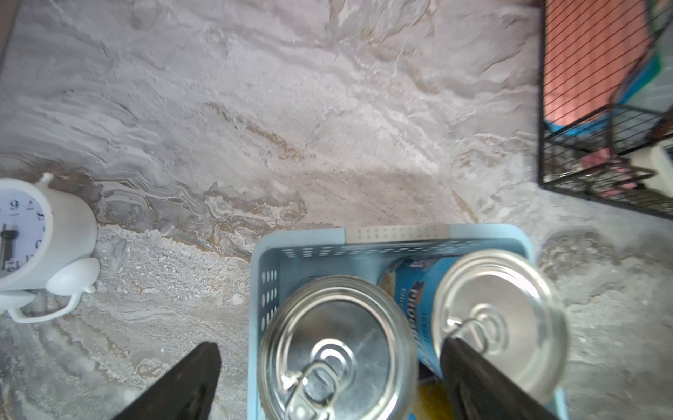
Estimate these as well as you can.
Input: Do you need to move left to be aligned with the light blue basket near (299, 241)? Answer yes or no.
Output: yes
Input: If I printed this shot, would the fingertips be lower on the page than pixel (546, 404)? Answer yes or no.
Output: no
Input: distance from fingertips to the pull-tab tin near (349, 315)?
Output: about 35 mm
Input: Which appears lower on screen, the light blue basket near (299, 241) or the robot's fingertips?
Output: the robot's fingertips
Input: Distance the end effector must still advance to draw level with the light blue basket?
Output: about 76 mm
